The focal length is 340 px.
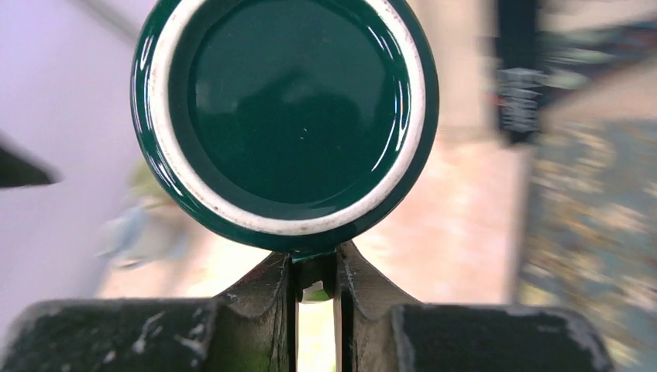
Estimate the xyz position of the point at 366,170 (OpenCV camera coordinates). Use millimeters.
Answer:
(11, -5, 96)

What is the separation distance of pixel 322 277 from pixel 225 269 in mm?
472

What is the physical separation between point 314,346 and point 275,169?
365mm

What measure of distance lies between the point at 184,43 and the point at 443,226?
346mm

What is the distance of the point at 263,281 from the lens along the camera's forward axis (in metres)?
0.086

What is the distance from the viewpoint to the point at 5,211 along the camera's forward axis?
2.088ft

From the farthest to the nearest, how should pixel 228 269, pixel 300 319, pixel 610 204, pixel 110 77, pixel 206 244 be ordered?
pixel 110 77, pixel 206 244, pixel 228 269, pixel 300 319, pixel 610 204

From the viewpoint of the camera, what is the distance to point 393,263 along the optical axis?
392mm

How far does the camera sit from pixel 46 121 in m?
0.678

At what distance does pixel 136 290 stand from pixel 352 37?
2.371ft

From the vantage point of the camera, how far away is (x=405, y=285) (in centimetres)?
37.4

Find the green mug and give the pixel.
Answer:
[283,116]

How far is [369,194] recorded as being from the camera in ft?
0.307

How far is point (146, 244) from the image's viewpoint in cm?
55.3

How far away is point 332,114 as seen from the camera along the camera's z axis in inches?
3.72

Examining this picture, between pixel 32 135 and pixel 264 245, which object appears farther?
pixel 32 135

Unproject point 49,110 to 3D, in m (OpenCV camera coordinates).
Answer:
(-0.576, -0.161, 0.683)

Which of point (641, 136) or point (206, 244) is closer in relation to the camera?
point (641, 136)
